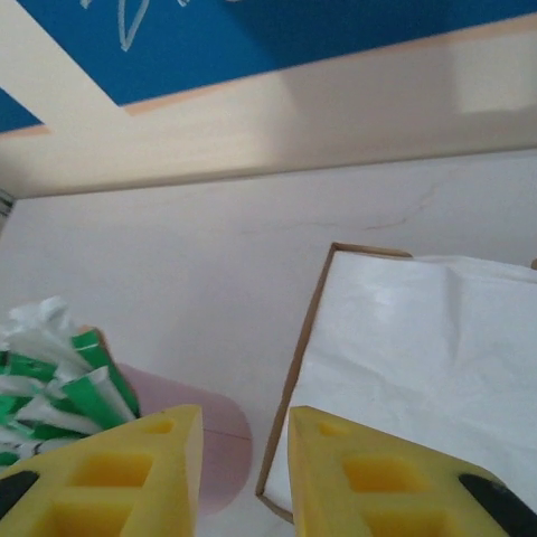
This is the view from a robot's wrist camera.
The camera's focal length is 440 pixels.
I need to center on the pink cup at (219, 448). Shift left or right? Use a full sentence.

To grasp the pink cup at (219, 448), the jaws have to slide left.

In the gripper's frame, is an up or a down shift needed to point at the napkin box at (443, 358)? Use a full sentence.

For pointing at the napkin box at (443, 358), the required vertical shift in gripper coordinates is down.

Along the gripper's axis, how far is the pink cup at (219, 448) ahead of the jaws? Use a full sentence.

The remaining forward travel before the fingers are even with the pink cup at (219, 448) is 171 millimetres.

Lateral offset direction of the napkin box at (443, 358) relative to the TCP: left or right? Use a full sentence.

Relative to my fingers, the napkin box at (443, 358) is on my right.

